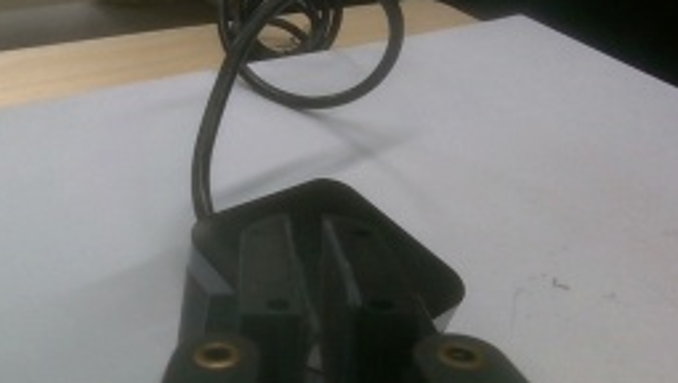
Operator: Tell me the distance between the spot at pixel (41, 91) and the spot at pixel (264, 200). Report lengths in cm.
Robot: 22.6cm
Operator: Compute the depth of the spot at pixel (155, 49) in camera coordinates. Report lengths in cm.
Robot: 39.9cm
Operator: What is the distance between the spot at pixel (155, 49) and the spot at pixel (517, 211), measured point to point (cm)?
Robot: 26.1cm
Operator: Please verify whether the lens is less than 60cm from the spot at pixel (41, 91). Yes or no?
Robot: Yes
